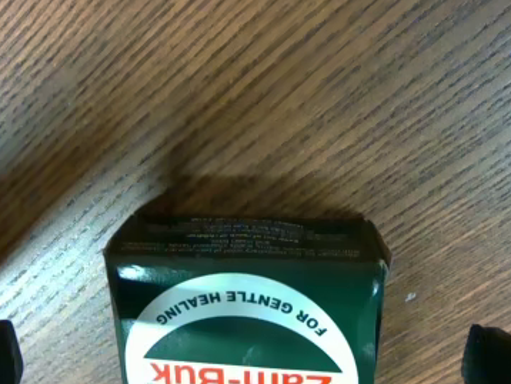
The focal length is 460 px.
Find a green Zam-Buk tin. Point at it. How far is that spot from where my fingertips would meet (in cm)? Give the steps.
Where the fingertips would meet: pixel (253, 345), depth ~ 9.5 cm
Green Zam-Buk tin: pixel (247, 296), depth ~ 10.5 cm
Forward = object depth - fingertip depth = 10.5 - 9.5 = 1.0 cm
Right of the fingertips ~ -0.1 cm
Down from the fingertips ~ -0.8 cm
Distance = sqrt(forward**2 + right**2 + down**2) = sqrt(1.0**2 + (-0.1)**2 + (-0.8)**2) = 1.3 cm
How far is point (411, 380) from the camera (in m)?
0.141
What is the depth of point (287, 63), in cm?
11.7
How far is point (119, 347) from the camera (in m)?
0.113
